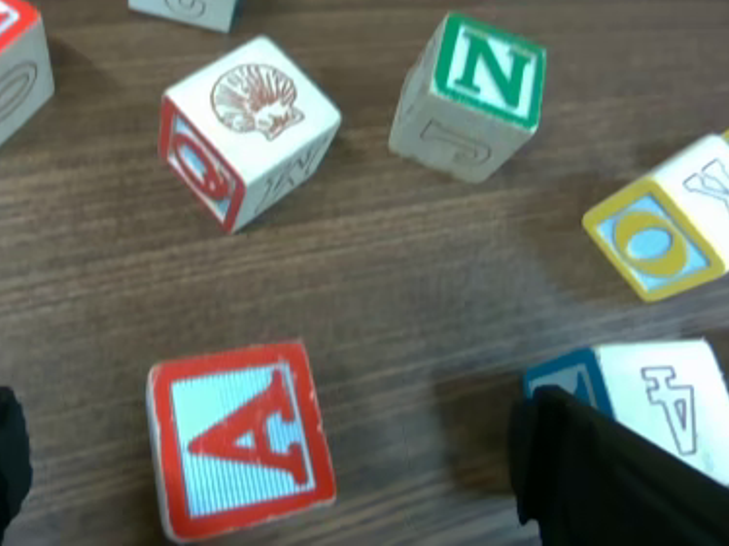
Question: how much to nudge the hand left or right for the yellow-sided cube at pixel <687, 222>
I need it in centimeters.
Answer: right by 10.2 cm

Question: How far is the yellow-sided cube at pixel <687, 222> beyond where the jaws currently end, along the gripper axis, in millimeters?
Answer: 66 mm

